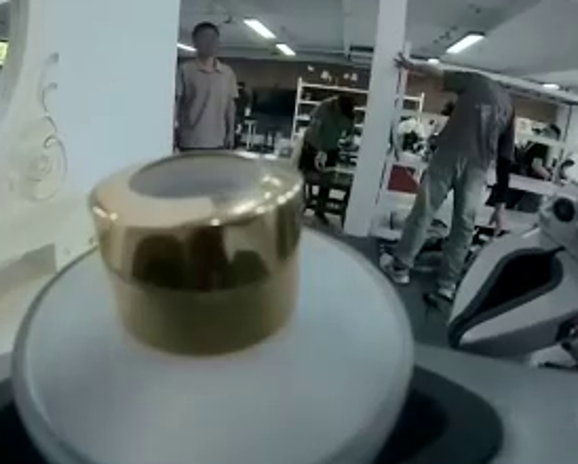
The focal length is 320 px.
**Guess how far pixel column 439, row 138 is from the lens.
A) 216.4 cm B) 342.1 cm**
A) 216.4 cm

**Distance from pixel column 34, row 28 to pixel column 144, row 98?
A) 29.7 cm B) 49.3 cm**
B) 49.3 cm

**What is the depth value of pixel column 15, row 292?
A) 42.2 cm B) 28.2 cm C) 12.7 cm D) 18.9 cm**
A) 42.2 cm

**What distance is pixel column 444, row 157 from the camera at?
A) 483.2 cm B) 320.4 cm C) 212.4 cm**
C) 212.4 cm

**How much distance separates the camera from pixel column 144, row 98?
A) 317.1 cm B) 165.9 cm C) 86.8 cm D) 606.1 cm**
C) 86.8 cm

